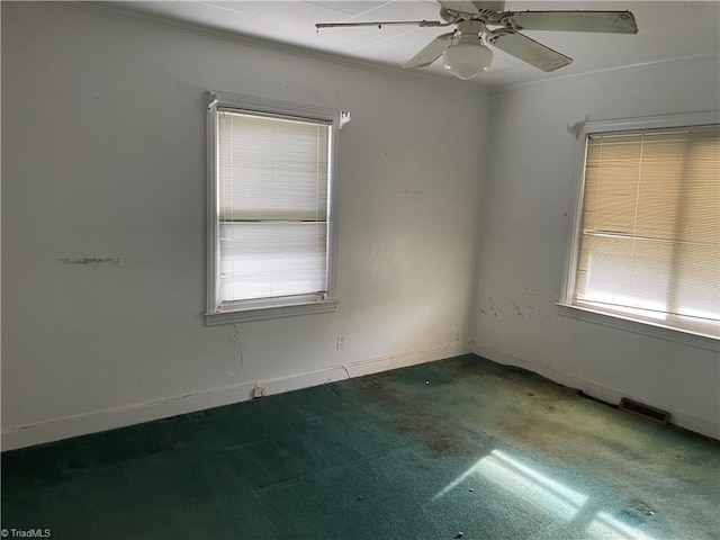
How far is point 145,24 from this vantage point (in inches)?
117

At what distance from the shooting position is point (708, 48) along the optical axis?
3133 millimetres

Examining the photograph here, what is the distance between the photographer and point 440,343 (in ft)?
15.6

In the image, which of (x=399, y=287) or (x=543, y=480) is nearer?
(x=543, y=480)

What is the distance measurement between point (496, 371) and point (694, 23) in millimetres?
2907

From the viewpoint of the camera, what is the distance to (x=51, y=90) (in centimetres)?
276

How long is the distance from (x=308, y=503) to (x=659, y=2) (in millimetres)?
2958

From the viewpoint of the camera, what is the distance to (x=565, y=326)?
421cm

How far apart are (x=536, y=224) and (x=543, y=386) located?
1367 mm

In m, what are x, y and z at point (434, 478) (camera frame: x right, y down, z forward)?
(0.41, 1.14, 2.78)

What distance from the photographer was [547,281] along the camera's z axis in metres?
4.32

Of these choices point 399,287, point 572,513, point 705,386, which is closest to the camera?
point 572,513

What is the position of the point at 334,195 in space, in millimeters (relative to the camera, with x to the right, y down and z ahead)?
(-192, -566, 3842)

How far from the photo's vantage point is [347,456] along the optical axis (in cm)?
297

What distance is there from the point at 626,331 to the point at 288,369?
2.55 m

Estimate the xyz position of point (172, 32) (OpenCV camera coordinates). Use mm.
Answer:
(-1135, -1442, 3076)

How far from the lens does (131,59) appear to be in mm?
2969

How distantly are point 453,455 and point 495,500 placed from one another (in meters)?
0.46

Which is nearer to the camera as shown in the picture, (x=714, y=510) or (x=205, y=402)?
(x=714, y=510)

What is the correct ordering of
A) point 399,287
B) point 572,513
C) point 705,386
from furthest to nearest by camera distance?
1. point 399,287
2. point 705,386
3. point 572,513

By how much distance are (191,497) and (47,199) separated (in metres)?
1.78

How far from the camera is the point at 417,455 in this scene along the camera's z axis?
3.02 meters
